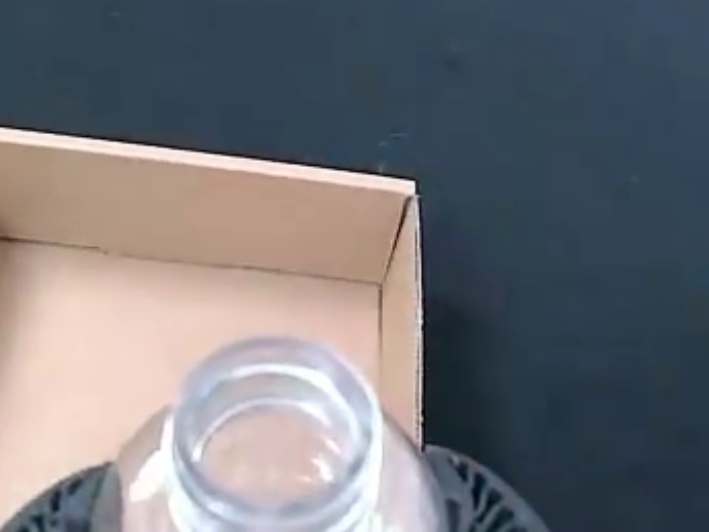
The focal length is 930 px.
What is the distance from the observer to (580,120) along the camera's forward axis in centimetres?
36.4

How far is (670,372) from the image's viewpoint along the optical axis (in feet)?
1.019

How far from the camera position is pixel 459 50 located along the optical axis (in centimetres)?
37.7

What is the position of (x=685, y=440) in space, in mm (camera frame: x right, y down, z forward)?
(104, 55, 298)

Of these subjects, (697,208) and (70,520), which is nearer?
(70,520)

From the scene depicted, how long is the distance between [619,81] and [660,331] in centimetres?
11.1

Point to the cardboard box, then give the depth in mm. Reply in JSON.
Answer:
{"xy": [155, 206], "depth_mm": 286}

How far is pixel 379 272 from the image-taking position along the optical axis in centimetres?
30.4

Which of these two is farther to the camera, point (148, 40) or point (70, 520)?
point (148, 40)

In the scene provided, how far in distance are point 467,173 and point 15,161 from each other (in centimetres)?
15.8

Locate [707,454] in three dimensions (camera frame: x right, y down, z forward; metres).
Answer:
(0.111, 0.059, 0.297)

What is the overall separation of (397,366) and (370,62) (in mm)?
150

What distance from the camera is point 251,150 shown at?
1.106 feet

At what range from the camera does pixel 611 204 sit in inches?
13.54

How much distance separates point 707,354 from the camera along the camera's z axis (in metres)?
0.316

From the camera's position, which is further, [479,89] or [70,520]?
[479,89]

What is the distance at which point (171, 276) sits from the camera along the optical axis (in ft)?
0.992

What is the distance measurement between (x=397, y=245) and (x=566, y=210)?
0.263ft
